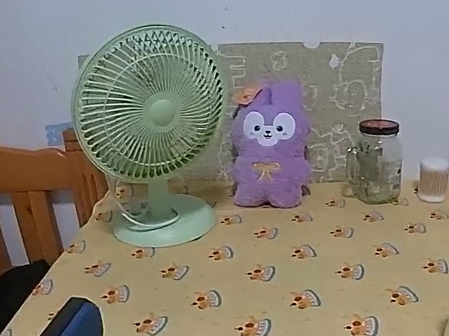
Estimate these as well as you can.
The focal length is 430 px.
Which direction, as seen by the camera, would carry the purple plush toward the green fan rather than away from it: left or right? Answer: left
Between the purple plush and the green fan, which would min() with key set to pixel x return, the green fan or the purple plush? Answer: the green fan
